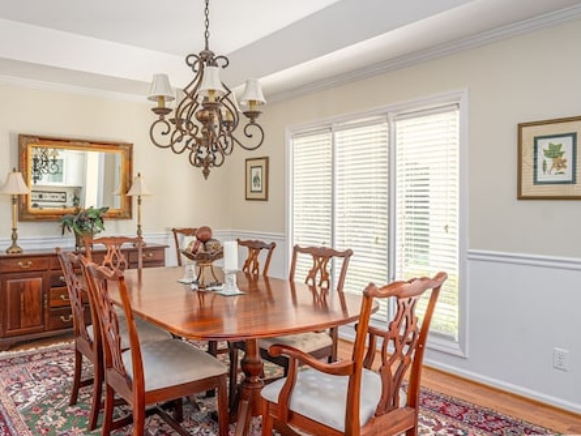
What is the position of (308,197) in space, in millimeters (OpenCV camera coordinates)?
(178, -210, 4972)

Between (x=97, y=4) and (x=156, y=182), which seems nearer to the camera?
(x=97, y=4)

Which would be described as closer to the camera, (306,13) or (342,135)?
(306,13)

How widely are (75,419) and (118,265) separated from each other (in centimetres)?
118

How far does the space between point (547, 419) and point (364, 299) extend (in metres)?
2.06

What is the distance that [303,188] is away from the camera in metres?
5.02

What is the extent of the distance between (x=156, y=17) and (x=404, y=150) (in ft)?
7.38

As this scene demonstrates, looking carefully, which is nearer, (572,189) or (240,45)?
(572,189)

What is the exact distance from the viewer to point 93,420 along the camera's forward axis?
2.45 metres

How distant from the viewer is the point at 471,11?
305 cm

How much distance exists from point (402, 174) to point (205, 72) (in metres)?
2.05

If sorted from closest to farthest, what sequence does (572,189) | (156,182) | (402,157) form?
(572,189)
(402,157)
(156,182)

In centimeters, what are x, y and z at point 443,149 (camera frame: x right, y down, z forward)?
(117, -53, 381)

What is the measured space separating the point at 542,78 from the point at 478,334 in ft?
5.87

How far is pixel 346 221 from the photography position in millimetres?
4583

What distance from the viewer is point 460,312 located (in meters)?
3.69

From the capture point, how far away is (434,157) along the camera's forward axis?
3.88 metres

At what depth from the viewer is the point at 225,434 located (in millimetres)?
2247

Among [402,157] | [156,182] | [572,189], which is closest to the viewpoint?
[572,189]

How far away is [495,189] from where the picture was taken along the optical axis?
137 inches

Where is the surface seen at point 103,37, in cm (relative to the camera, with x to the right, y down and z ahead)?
(-160, -155, 391)

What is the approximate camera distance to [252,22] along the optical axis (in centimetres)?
372

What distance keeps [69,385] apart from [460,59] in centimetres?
361
